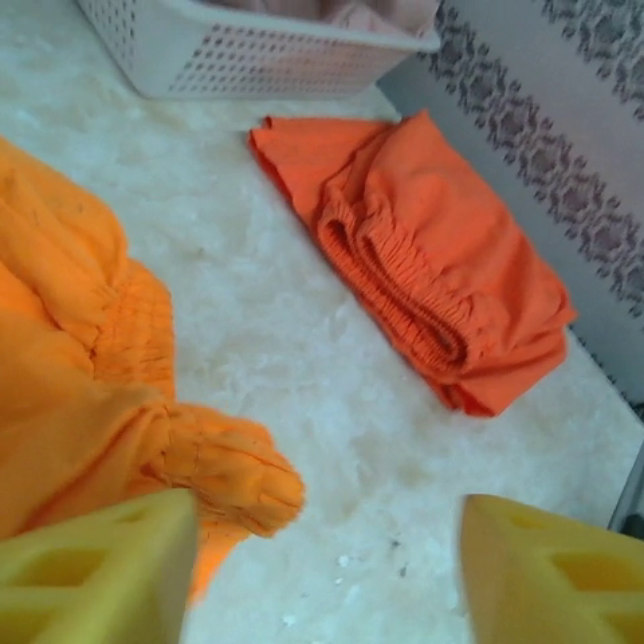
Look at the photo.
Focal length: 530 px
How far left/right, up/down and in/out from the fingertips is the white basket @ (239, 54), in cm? left by 6.7 / up by 8.3 / forward by 37.1
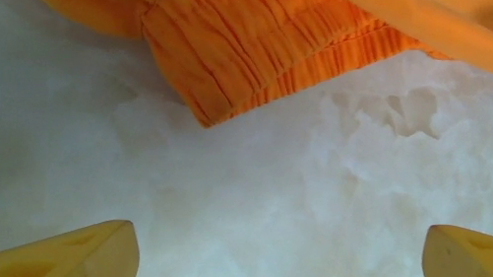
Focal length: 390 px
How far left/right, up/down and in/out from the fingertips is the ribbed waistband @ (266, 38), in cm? left by 0.5 / up by 3.3 / forward by 5.8
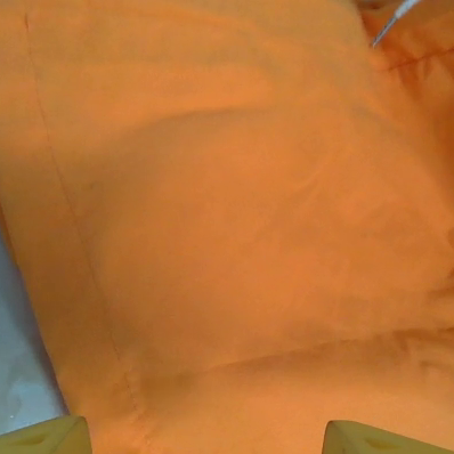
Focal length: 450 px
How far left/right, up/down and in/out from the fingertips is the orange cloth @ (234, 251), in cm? right by 1.1 / up by 0.0 / forward by 10.2
